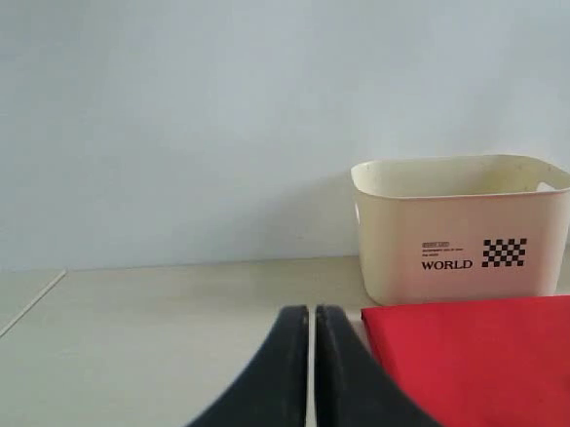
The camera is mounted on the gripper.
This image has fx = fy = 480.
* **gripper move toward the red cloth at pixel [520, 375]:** Right by 18 centimeters, down by 21 centimeters, forward by 25 centimeters
